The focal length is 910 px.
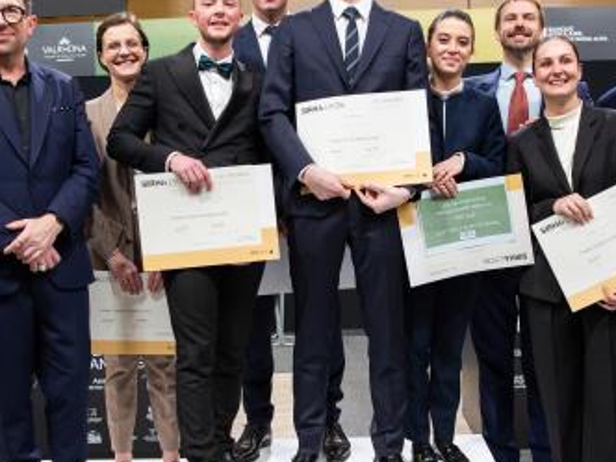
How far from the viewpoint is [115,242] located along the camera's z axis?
9.83ft

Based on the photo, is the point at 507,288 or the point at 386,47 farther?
the point at 507,288

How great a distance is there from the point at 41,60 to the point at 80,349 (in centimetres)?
500

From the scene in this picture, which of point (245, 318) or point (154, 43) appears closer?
point (245, 318)

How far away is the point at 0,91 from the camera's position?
247 cm

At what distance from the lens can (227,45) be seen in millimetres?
2588

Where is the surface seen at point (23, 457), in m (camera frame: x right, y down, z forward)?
(-0.78, 0.62, 2.52)

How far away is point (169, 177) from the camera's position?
2.49 meters

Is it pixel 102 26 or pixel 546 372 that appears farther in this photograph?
pixel 102 26

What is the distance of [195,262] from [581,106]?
3.78 ft

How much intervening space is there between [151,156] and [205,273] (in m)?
0.35

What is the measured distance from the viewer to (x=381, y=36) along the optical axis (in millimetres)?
2487

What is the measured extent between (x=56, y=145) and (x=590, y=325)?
5.06 ft

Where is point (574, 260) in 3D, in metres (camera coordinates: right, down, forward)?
(0.72, 0.08, 2.43)

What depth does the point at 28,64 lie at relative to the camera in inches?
101

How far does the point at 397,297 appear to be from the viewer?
255 centimetres

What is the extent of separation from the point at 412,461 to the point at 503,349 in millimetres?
506

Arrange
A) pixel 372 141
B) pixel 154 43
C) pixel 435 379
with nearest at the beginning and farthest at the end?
pixel 372 141
pixel 435 379
pixel 154 43

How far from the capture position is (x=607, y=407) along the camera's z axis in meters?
2.44

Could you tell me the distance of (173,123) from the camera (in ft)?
8.40

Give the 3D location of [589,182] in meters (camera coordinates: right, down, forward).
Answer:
(0.77, -0.13, 2.47)

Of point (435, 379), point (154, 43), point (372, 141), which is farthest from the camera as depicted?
point (154, 43)

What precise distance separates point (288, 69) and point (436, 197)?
0.55 m
